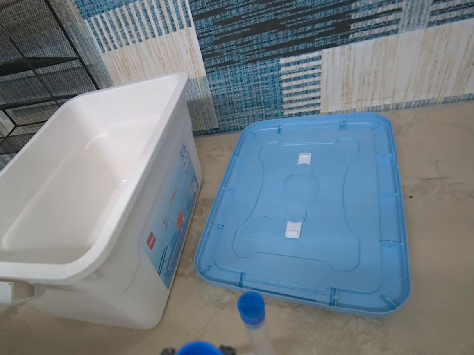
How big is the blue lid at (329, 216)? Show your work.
Real span ~ 25.5 cm
Opposite edges: (207, 223), (403, 213)
Apparent span = sqrt((403 - 207)**2 + (223 - 213)**2) = 196 px
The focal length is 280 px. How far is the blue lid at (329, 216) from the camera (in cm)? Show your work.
Depth = focal length * real span / apparent span = 280 * 25.5 / 196 = 36.4 cm
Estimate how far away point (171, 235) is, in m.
0.364
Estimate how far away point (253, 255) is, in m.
0.371
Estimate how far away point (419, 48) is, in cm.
43.8
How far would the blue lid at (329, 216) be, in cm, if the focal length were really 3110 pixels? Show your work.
Depth = focal length * real span / apparent span = 3110 * 25.5 / 196 = 404.6 cm
